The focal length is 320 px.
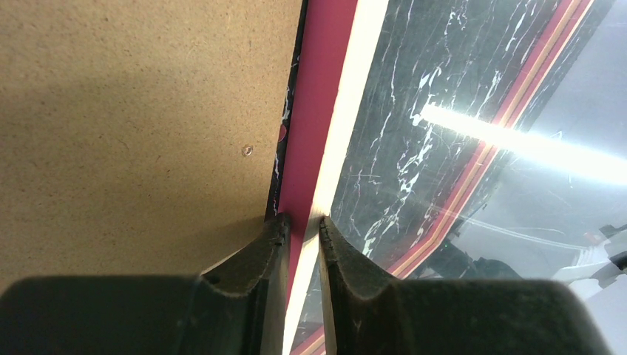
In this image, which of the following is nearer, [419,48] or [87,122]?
[87,122]

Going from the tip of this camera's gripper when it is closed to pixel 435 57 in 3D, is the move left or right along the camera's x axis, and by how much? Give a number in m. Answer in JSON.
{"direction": "right", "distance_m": 0.074}

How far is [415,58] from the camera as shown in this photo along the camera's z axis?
16.2 centimetres

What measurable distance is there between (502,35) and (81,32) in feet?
0.861

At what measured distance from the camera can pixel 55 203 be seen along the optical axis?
0.252 feet

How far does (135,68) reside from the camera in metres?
0.072

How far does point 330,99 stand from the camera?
109mm

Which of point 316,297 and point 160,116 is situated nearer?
point 160,116

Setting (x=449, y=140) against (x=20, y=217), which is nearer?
(x=20, y=217)

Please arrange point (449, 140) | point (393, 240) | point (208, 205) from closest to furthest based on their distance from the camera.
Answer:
point (208, 205)
point (449, 140)
point (393, 240)

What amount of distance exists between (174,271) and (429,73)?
0.544 feet

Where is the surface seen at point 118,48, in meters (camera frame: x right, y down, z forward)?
(-0.041, -0.028, 0.068)

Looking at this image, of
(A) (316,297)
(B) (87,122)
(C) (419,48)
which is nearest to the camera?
(B) (87,122)

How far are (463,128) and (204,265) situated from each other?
263 mm

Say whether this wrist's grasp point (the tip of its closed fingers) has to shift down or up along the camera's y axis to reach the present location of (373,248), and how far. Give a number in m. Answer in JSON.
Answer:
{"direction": "down", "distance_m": 0.049}

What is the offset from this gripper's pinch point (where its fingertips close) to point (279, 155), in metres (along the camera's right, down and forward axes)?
(-0.009, -0.028, -0.019)

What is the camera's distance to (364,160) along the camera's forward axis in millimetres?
187

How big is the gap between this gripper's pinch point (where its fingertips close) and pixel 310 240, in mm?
12

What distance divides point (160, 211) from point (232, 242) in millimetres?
42

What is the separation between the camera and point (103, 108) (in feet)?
0.237

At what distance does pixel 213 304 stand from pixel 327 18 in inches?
3.54

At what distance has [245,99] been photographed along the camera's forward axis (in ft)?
0.325

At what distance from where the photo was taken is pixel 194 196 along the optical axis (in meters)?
0.107

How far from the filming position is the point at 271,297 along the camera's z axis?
0.070 m

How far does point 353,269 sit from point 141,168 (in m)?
0.063

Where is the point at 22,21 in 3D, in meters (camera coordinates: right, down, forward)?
(-0.051, -0.028, 0.056)

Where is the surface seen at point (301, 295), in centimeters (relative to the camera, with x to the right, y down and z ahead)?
(-0.4, 6.5, 18.2)
